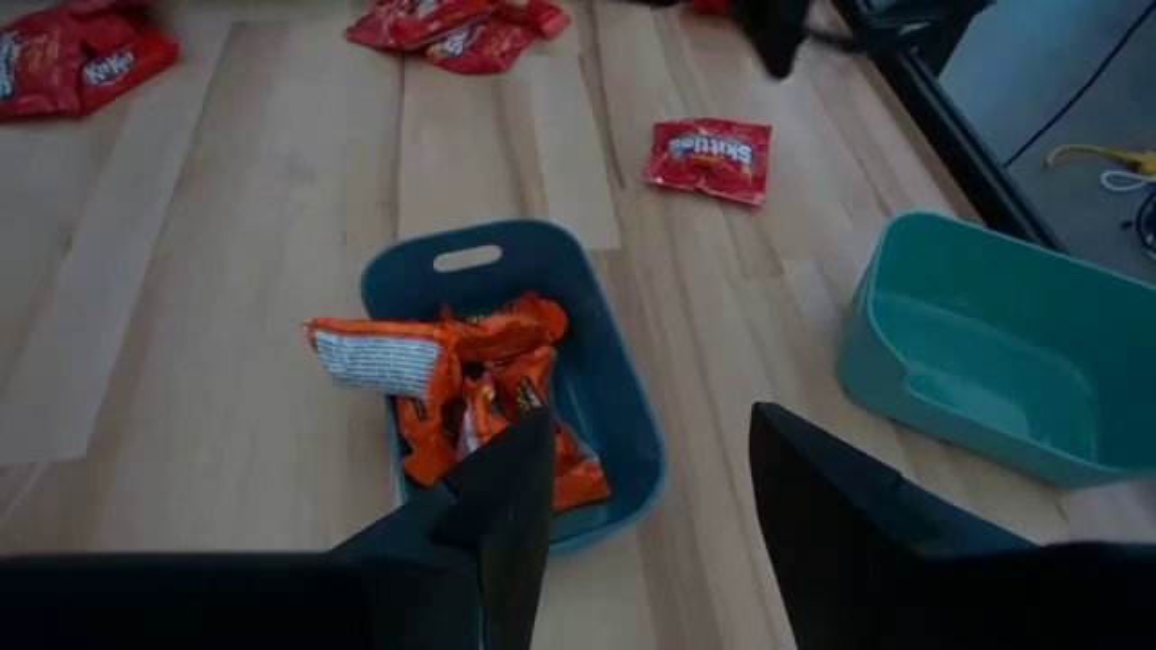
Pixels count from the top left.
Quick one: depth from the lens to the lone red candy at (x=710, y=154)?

That's 39.4 cm.

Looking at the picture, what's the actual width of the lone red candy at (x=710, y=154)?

Roughly 7.8 cm.

